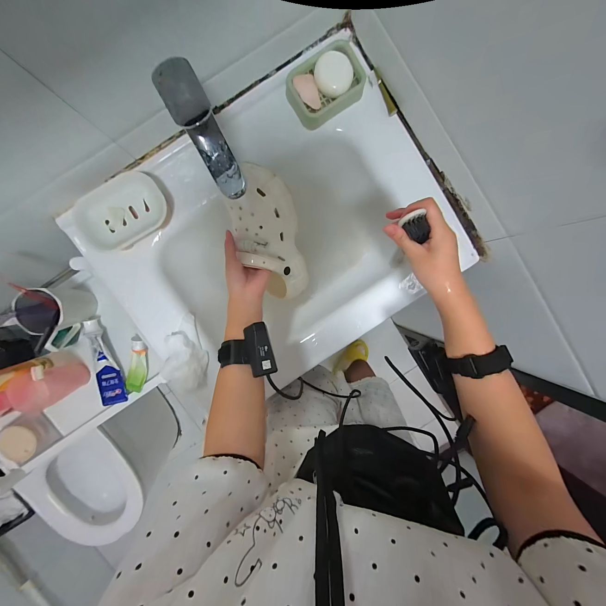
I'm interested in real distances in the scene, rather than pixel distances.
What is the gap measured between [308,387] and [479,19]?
2.125 feet

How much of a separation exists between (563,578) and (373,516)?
0.435ft

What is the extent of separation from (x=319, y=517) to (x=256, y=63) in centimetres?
61.0

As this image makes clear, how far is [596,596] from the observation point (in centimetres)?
17.1

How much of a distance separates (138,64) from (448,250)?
0.457 metres

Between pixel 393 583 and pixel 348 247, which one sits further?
pixel 348 247

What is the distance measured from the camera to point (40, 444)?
567mm

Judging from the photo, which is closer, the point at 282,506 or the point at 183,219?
the point at 282,506

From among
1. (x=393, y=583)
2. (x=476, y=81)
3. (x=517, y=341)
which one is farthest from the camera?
(x=517, y=341)

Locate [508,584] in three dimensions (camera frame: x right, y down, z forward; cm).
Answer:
(16.0, 21.8, 20.1)

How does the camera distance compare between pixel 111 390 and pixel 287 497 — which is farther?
pixel 111 390

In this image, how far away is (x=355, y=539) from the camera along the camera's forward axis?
212 millimetres

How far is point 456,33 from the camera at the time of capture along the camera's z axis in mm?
340

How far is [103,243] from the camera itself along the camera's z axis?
441 millimetres

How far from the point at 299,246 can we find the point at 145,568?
53.0 centimetres

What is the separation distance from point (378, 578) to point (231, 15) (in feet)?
2.138

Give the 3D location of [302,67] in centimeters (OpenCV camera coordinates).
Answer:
(0.0, -38.2, 42.0)

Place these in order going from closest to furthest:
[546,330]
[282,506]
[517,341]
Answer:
[282,506] < [546,330] < [517,341]

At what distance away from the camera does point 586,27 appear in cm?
26.4

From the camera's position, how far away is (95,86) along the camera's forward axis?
31.3 centimetres

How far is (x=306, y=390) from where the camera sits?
573 millimetres

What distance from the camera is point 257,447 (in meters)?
0.328

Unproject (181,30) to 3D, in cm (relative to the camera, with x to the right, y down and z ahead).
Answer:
(-16.3, -36.4, 34.6)
